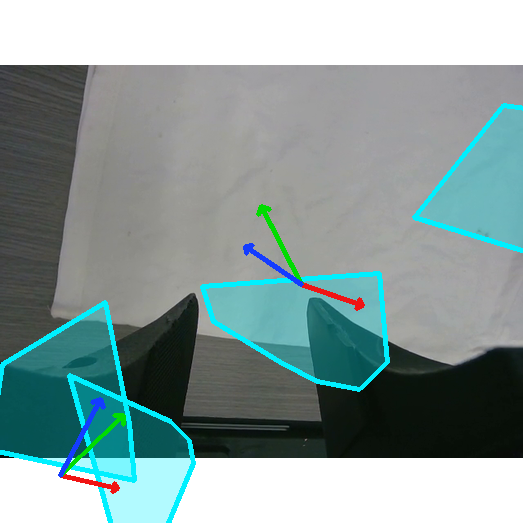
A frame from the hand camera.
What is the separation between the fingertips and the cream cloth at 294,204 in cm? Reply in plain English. About 17.7 cm.
